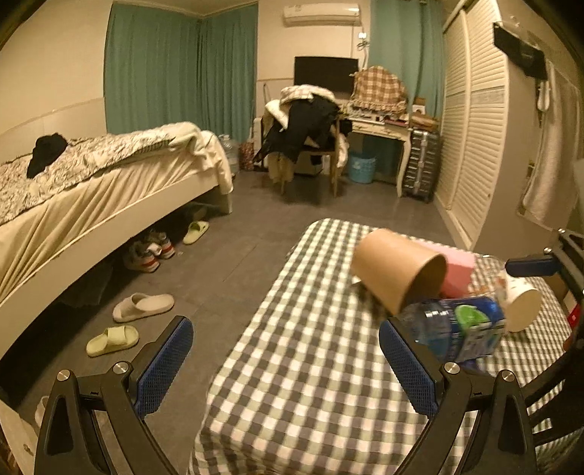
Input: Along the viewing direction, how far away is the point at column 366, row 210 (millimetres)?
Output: Looks like 1829 millimetres.
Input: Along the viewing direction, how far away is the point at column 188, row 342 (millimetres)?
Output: Looks like 97 millimetres.
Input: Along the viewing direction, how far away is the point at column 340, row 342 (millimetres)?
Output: Looks like 210 millimetres.
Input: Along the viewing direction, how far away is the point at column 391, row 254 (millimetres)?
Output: Looks like 225 millimetres.
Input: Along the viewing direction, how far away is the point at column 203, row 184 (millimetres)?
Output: Looks like 1312 millimetres.
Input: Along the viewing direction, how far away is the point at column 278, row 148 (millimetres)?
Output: Looks like 1702 millimetres.
